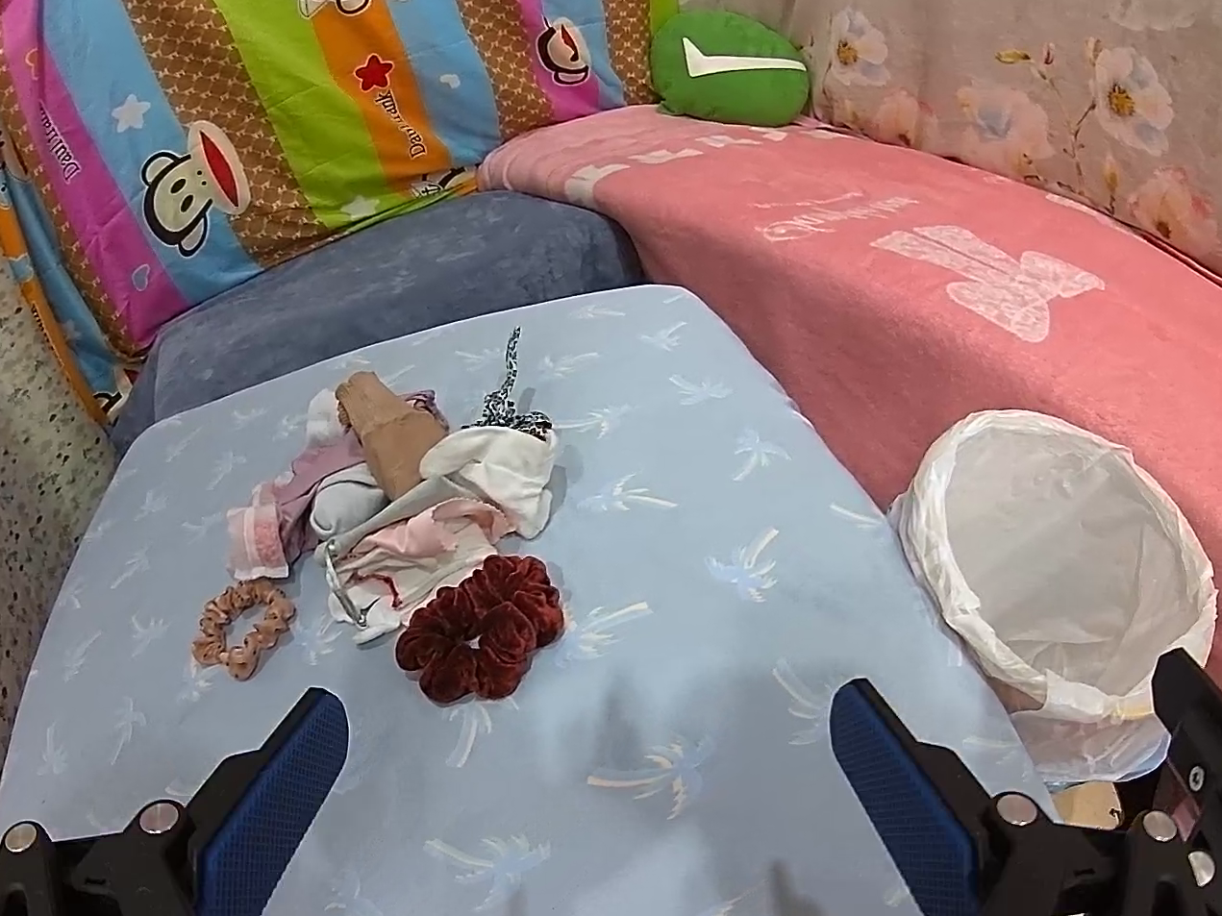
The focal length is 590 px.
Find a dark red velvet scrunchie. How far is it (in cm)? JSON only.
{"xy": [483, 629], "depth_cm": 28.8}
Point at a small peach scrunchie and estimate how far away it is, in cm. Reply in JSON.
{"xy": [242, 629], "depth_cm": 33.0}
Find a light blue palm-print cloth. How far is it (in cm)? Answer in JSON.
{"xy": [675, 563], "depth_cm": 32.5}
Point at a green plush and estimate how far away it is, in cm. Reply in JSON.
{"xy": [727, 65], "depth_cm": 95.0}
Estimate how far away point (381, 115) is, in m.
0.793
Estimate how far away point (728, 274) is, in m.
0.620
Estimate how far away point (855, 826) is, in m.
0.211
